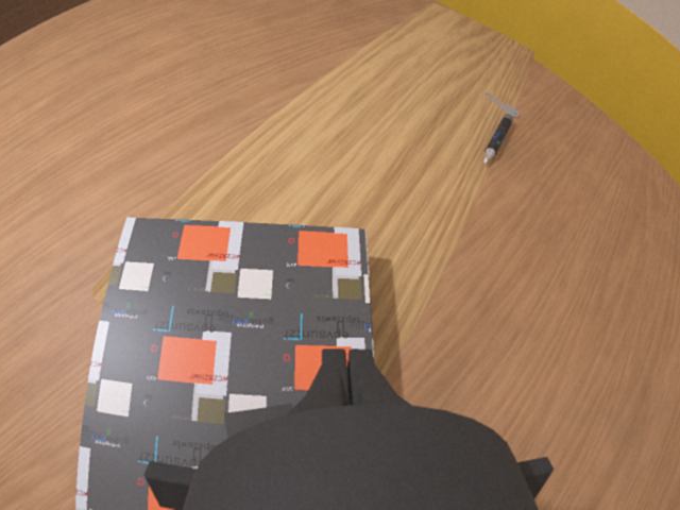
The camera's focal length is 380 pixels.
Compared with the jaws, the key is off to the right.
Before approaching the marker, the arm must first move 0.170 m to the right and 0.080 m up.
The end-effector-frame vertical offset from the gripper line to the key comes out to 0.117 m up.
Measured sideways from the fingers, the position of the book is 0.071 m to the left.
